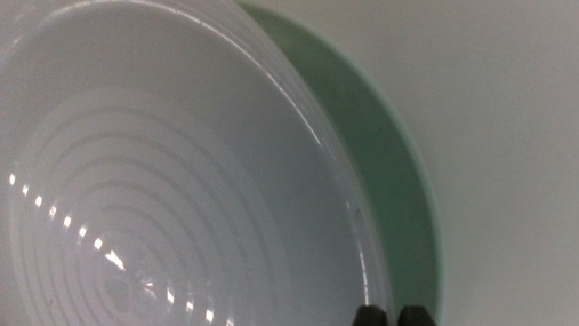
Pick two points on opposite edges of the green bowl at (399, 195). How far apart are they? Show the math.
True size ≈ 10.7 cm
Edges: (299, 25), (438, 295)
Size in pixels = √((438 − 299)² + (295 − 25)²) = 304 px
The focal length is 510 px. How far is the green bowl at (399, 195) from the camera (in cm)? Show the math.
Distance = focal length × true size / size in pixels = 510 × 10.7 / 304 = 18.0 cm
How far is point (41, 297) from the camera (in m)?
0.161
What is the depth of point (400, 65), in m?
0.174
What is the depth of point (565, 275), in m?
0.162
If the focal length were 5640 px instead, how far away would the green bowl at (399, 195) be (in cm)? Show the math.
Distance = focal length × true size / size in pixels = 5640 × 10.7 / 304 = 198.5 cm
